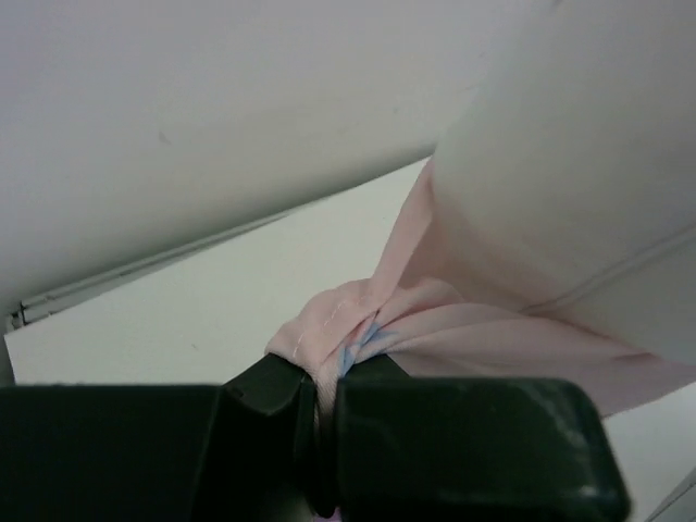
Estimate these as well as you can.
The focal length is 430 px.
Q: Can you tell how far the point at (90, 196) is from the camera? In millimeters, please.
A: Around 575 mm.
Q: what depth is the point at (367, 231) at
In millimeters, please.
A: Estimated at 785 mm.
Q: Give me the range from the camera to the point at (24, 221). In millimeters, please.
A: 557 mm or so.
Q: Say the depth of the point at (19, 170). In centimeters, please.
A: About 49.9 cm from the camera.
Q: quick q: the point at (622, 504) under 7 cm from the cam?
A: Yes.
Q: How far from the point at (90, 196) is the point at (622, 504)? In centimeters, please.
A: They're about 67.1 cm apart.
